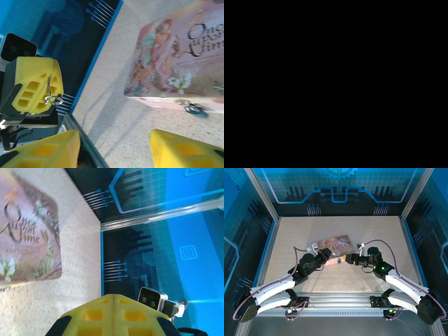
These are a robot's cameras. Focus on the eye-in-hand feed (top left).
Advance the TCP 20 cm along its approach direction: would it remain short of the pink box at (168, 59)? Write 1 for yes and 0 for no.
0
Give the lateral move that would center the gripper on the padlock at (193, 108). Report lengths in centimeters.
12.0 cm to the right
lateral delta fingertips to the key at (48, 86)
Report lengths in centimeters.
6.8 cm to the left
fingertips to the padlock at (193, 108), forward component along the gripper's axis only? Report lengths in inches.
Around 4.0 in
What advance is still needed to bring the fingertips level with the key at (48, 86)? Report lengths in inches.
Around 2.3 in
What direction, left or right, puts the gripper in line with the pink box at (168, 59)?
Right
